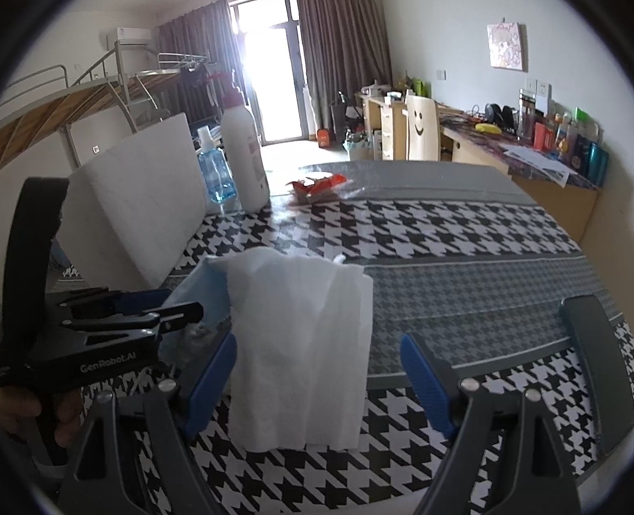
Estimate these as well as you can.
At what distance from the camera does the spot at (295, 461) appear? Somewhere near 10.5 centimetres.
The spot at (497, 150) vs the tissue at pixel (300, 349): is the first one nearer the camera? True or false? False
How far is the spot at (414, 362) from me, looking through this camera? 9.4 centimetres or so.
What's the depth of the spot at (143, 178) in this frame? It's roughly 19.9 centimetres from the lens.
Depth reading at the spot at (298, 78)? The depth is 292.0 centimetres.
Along the viewing direction, how far away is the spot at (307, 89)? It's about 300.3 centimetres away.
i need the depth for the spot at (141, 272) Around 20.5 centimetres.
Measure how far the spot at (143, 178) and the tissue at pixel (300, 349) are from each other. It's about 22.9 centimetres.
